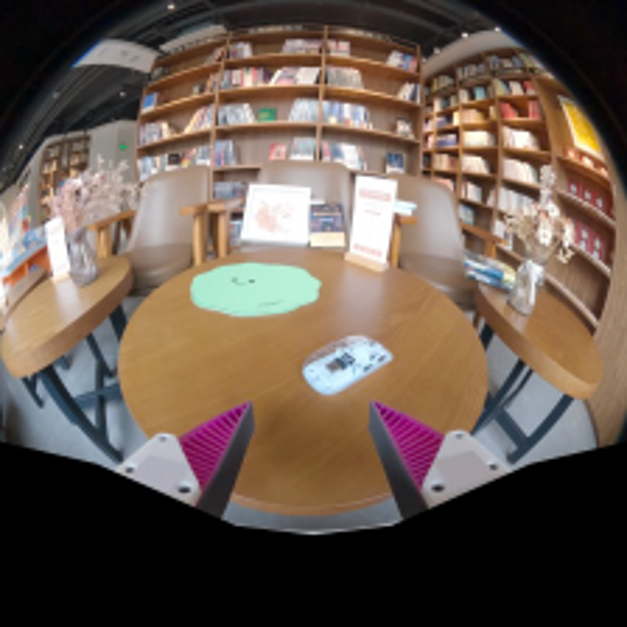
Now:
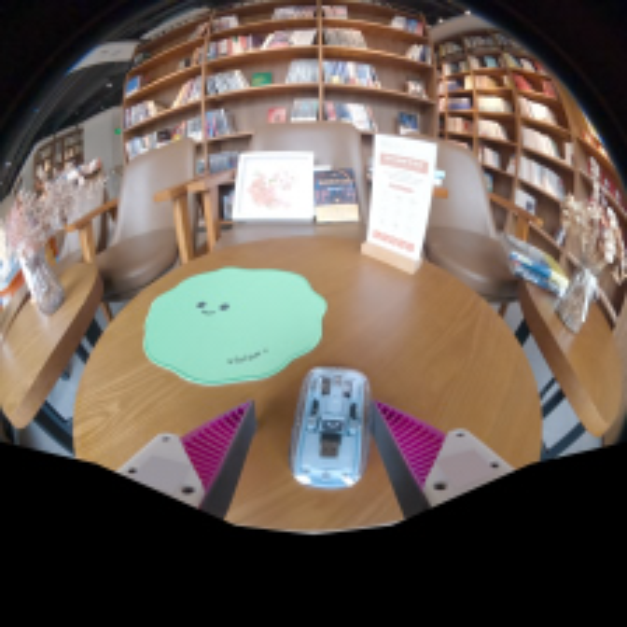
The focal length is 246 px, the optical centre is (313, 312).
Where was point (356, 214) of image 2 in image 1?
[343, 240]
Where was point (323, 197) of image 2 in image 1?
[316, 226]
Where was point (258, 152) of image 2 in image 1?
[264, 184]
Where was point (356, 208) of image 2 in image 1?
[343, 236]
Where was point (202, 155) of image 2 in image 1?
[211, 182]
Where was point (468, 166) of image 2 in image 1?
[442, 199]
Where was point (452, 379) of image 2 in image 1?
[404, 321]
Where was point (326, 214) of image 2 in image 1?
[318, 240]
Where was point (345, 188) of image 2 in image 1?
[335, 220]
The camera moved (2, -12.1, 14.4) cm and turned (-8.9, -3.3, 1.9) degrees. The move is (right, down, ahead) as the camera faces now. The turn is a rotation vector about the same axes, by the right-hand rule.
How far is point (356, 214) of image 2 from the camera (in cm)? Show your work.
Match in image 1: (343, 240)
Lens distortion: too large to triangulate
Depth by eye ≈ 82.3 cm
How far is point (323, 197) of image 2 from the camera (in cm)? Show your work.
Match in image 1: (316, 226)
Lens distortion: too large to triangulate
Depth by eye ≈ 81.6 cm
